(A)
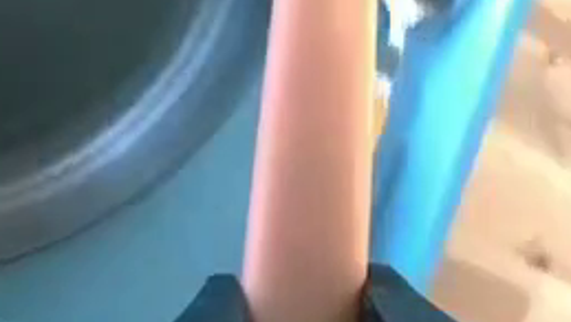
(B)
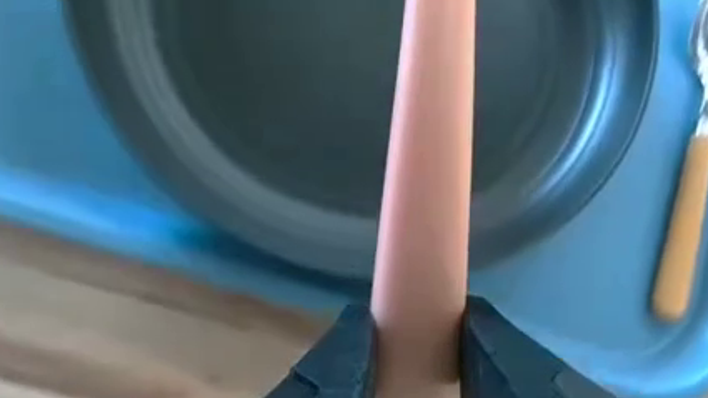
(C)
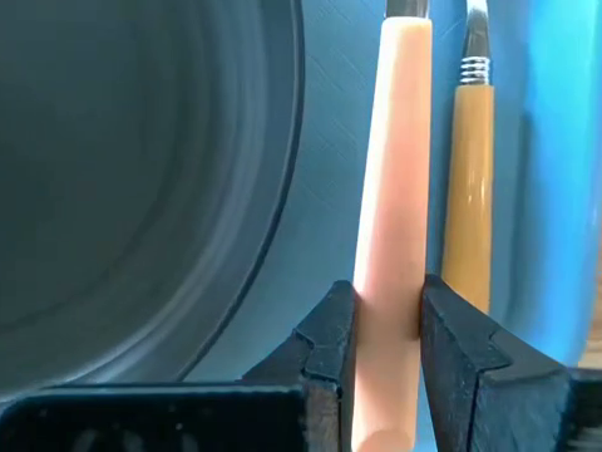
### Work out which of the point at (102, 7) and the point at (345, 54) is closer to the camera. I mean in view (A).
the point at (345, 54)

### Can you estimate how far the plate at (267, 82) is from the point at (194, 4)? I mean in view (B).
about 43 mm

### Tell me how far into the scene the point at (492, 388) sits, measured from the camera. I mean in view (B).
about 72 mm

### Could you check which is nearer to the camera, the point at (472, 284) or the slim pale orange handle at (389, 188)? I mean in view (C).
the slim pale orange handle at (389, 188)

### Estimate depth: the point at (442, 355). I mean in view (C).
about 72 mm

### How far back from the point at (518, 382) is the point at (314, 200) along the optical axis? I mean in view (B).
about 159 mm

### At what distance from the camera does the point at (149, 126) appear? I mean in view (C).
about 149 mm

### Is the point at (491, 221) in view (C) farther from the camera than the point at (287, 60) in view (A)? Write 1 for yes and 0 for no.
1

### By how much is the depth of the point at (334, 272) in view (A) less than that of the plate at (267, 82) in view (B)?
138 mm

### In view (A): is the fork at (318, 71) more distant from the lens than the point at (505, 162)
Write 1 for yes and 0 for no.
0

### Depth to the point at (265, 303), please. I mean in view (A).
about 97 mm

